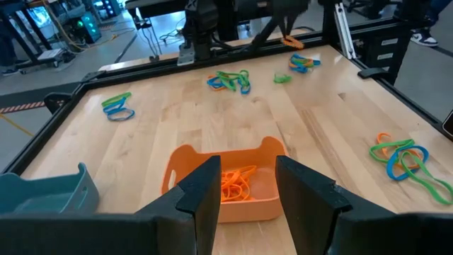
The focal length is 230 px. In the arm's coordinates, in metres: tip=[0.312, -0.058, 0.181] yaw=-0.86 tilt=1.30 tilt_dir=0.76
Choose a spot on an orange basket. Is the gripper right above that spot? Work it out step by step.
Orange basket: at (262, 209)
Spot straight below the gripper: below the picture
Error right in the picture ≈ 0.006 m
Error up in the picture ≈ 0.076 m
Picture right, in the arm's axes = (cos(yaw), sin(yaw)) = (cos(-0.86), sin(-0.86)) = (0.652, -0.758)
Picture up, in the arm's axes = (-sin(yaw), cos(yaw)) = (0.758, 0.652)
Move = error right × picture right + error up × picture up = 0.006 × (0.652, -0.758) + 0.076 × (0.758, 0.652) = (0.062, 0.045) m
New position = tip + move = (0.312, -0.058) + (0.062, 0.045) = (0.374, -0.013) m
Distance to move = √(0.062² + 0.045²) = 0.077 m
Lined up (within 0.02 m)? 0.077 ≥ 0.02, so no
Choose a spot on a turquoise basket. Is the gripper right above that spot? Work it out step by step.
Turquoise basket: at (61, 194)
Spot straight below the gripper: below the picture
Error right in the picture ≈ -0.303 m
Error up in the picture ≈ 0.152 m
Picture right, in the arm's axes = (cos(yaw), sin(yaw)) = (cos(-0.86), sin(-0.86)) = (0.652, -0.758)
Picture up, in the arm's axes = (-sin(yaw), cos(yaw)) = (0.758, 0.652)
Move = error right × picture right + error up × picture up = -0.303 × (0.652, -0.758) + 0.152 × (0.758, 0.652) = (-0.082, 0.329) m
New position = tip + move = (0.312, -0.058) + (-0.082, 0.329) = (0.230, 0.271) m
Distance to move = √((-0.082)² + 0.329²) = 0.339 m
Lined up (within 0.02 m)? 0.339 ≥ 0.02, so no
